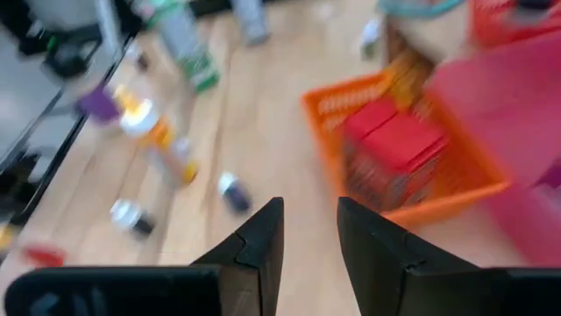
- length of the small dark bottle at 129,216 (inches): 1.7
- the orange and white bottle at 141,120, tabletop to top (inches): 4.2
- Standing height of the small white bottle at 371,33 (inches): 1.6
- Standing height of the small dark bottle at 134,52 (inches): 1.4
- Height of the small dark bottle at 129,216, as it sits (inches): 1.6
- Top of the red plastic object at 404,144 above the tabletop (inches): 3.3
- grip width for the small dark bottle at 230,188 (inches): 0.8
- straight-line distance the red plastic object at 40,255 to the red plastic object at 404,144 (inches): 13.3
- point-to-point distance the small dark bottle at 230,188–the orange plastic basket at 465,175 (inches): 8.0
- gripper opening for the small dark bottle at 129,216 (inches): 0.9
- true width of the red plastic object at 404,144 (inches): 1.7
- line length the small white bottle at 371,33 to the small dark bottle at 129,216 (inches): 14.0
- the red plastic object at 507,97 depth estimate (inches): 11.8
